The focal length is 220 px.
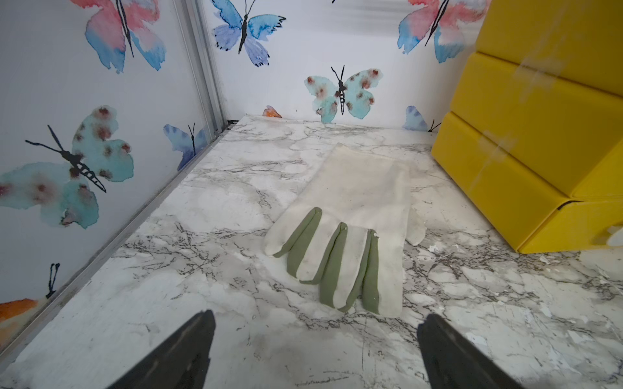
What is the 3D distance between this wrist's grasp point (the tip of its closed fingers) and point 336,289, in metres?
0.110

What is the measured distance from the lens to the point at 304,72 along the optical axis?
0.432 m

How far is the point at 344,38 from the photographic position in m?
0.389

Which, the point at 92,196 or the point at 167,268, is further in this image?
the point at 92,196

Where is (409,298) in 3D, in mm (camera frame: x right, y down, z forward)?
(88, 87, 202)

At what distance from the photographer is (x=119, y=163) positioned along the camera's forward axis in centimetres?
30.9

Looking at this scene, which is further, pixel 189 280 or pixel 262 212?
pixel 262 212

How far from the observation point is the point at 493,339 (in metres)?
0.179

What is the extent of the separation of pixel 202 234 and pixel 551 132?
363 millimetres

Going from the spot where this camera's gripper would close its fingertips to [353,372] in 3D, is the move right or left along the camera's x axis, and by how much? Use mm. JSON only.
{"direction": "right", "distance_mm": 28}

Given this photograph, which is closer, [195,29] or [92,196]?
[92,196]

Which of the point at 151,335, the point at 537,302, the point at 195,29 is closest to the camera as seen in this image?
the point at 151,335

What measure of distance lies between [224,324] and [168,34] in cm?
43.8

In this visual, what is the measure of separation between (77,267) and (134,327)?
0.527 feet

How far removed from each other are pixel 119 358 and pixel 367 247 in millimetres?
223

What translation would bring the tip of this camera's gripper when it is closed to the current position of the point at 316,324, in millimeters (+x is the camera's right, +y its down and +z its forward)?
(2, 49, 89)

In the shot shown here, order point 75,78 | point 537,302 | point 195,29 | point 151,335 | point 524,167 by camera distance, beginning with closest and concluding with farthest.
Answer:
point 151,335 < point 537,302 < point 524,167 < point 75,78 < point 195,29

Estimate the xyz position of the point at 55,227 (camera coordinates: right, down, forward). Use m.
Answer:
(-0.291, 0.030, 0.245)

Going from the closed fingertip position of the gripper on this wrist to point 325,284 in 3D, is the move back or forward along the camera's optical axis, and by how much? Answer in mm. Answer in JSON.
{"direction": "forward", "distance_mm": 108}

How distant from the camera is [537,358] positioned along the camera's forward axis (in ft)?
0.561

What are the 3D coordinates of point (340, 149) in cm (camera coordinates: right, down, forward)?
(4.4, -7.8, 37.9)

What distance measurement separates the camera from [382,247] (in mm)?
231

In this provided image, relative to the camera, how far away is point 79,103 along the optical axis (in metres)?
0.258

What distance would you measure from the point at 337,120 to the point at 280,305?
15.39 inches

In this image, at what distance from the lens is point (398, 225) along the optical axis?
0.244 metres

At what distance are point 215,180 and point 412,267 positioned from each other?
0.923 feet

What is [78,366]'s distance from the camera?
16.0 centimetres
